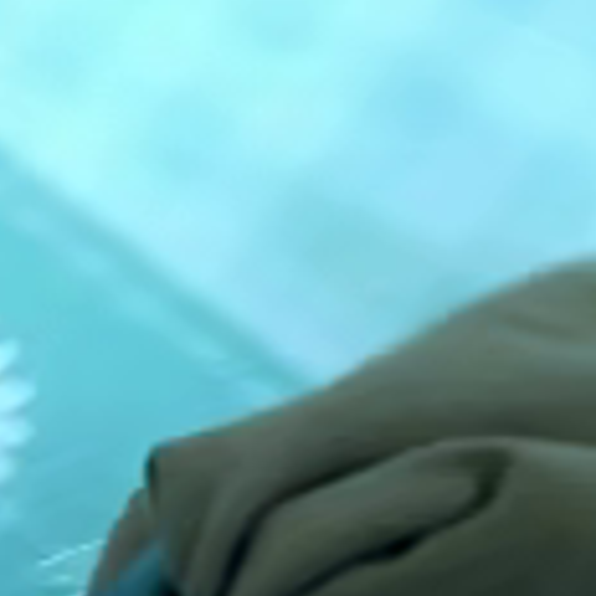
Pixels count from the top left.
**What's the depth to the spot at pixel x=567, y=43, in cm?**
Maybe 50.7 cm.

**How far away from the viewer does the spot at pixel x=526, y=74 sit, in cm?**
50.6 cm.

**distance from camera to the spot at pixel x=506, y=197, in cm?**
The depth is 49.2 cm.

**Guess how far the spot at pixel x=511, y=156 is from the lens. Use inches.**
Maybe 19.5 in.

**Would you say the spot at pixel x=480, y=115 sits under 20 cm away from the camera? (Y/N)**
N

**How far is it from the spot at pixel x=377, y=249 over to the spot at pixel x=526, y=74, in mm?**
About 97 mm, straight-line.

